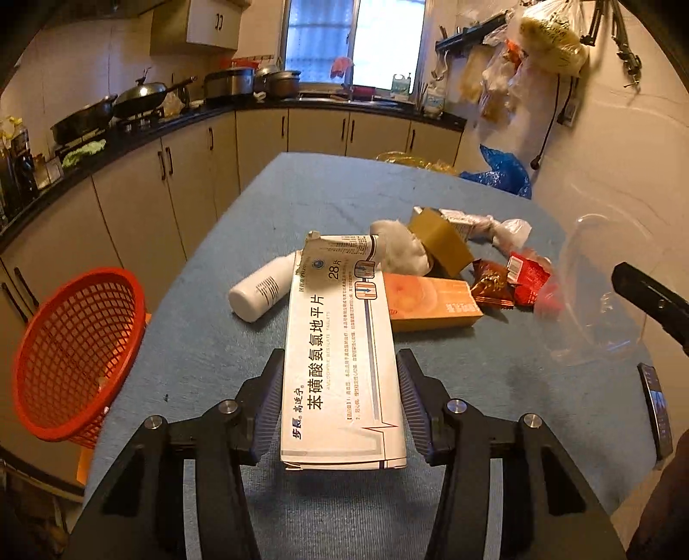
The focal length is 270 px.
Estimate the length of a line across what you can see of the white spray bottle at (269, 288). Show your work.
Real size ≈ 3.0 cm
Endpoints: (256, 270), (279, 300)
Apparent size = √((279 - 256)² + (300 - 270)²) = 38 px
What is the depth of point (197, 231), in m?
1.231
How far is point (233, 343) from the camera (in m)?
0.181
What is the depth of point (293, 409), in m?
0.096
